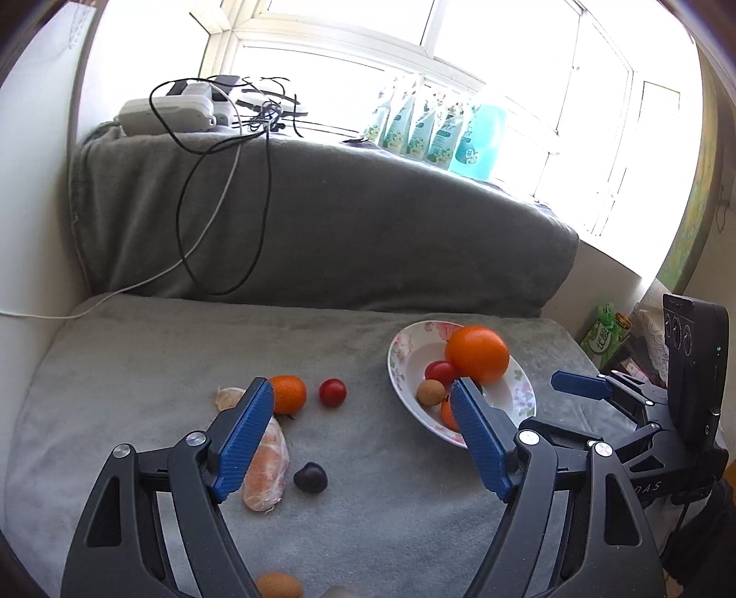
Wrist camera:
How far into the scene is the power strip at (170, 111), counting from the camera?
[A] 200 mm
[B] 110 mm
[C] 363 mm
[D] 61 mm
A
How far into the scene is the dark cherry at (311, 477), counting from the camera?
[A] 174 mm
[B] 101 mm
A
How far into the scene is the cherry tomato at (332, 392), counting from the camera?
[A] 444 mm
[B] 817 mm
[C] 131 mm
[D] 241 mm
D
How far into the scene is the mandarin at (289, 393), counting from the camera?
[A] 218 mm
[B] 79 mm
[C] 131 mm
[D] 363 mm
A
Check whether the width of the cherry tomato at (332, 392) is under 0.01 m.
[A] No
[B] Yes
A
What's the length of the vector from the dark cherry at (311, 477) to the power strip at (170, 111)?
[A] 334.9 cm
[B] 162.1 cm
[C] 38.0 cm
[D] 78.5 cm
C
